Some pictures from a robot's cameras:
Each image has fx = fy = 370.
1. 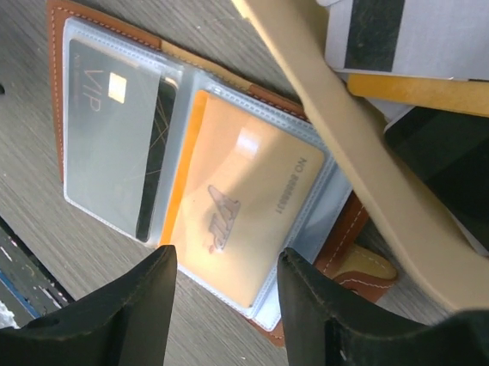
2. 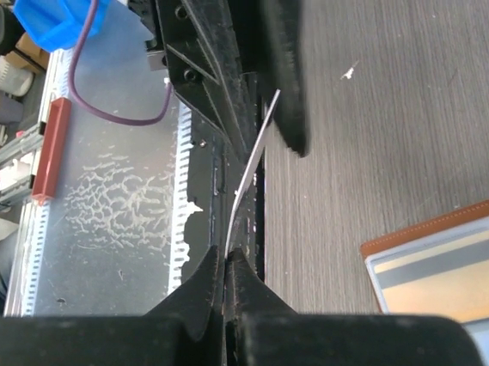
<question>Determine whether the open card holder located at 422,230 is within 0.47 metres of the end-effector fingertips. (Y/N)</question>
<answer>Y</answer>
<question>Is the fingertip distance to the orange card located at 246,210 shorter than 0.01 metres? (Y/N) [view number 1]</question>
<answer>N</answer>
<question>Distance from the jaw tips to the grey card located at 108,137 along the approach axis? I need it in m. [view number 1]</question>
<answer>0.050</answer>
